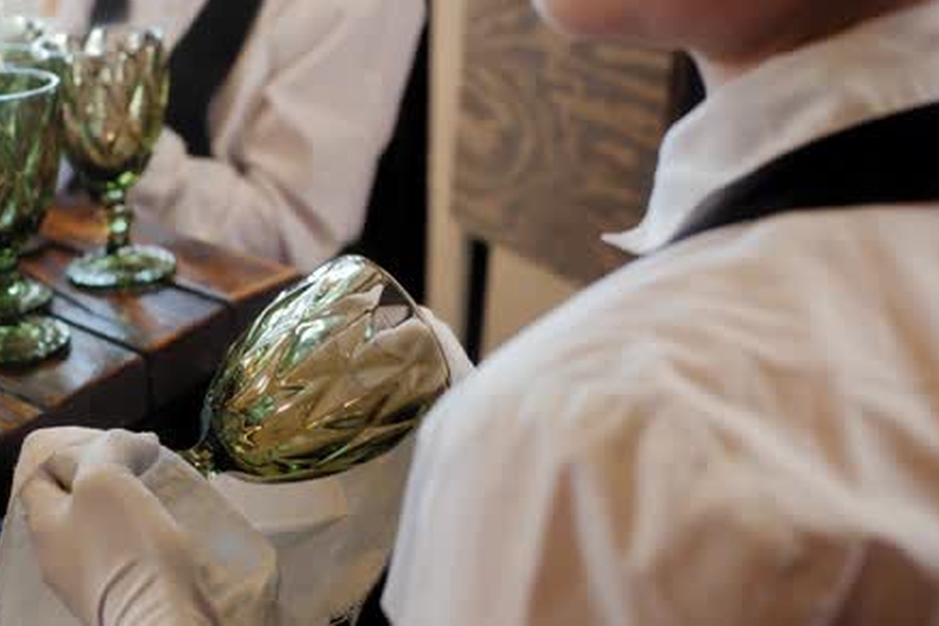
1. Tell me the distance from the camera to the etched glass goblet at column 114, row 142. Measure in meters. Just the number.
1.189
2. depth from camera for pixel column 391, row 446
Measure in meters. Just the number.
0.862
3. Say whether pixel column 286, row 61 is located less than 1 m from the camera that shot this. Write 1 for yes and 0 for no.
0
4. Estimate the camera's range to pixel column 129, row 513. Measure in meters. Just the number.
0.824
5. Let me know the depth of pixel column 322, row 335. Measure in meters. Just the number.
0.861
